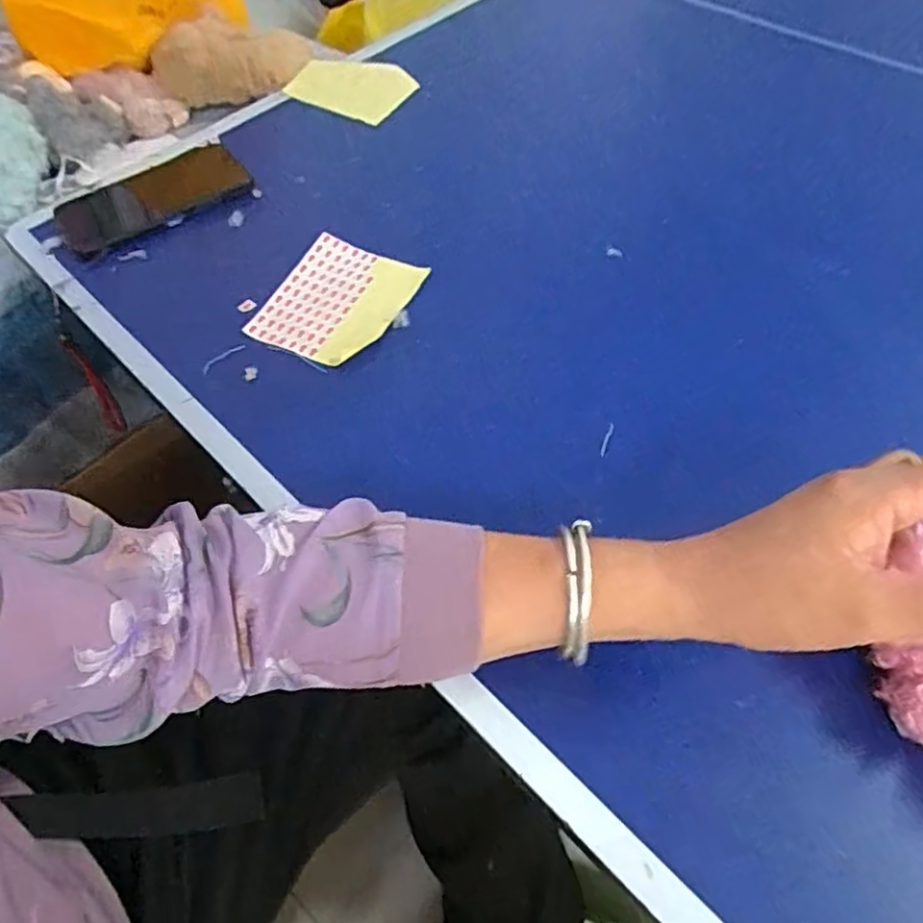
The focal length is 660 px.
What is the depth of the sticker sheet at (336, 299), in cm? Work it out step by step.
Edge pixels: (242, 331), (430, 270)
Real size ≈ 15.5 cm
Apparent size = √((430 - 242)² + (331 - 270)²) = 198 px
Depth = focal length × real size / apparent size = 660 × 15.5 / 198 = 51.7 cm
